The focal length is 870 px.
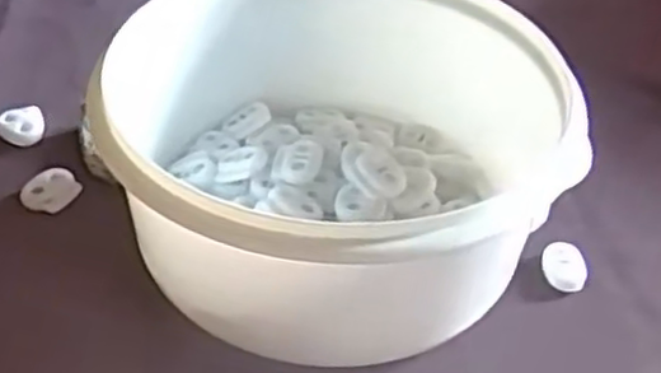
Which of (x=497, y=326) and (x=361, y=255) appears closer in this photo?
(x=361, y=255)

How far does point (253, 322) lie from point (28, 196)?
0.401 ft

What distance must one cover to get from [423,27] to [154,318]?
160 mm

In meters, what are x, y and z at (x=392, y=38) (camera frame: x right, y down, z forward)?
(0.026, -0.062, 0.366)

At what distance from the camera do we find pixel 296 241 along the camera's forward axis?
0.780 feet

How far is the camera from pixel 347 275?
0.242 m

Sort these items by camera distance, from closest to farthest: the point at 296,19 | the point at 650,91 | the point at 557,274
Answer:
the point at 557,274 < the point at 296,19 < the point at 650,91

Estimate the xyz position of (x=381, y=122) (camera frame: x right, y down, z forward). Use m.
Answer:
(0.023, -0.028, 0.383)

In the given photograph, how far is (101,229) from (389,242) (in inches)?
5.85

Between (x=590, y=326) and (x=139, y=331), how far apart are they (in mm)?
162

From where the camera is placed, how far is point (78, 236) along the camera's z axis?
34.0cm

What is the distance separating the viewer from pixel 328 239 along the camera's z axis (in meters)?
0.238

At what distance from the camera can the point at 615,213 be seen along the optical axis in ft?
1.169

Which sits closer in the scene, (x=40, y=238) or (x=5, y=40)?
(x=40, y=238)

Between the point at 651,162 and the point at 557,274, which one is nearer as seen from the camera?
the point at 557,274

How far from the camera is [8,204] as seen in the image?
34.8 centimetres

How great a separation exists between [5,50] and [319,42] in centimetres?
16.7

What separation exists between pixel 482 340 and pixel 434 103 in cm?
11.5

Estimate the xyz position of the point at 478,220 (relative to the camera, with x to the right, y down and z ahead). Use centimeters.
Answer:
(4.2, 1.0, 24.4)

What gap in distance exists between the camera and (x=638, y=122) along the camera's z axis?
40.5 cm

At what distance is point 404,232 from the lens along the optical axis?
239 millimetres

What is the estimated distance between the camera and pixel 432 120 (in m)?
0.376

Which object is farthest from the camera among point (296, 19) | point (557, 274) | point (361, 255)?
point (296, 19)
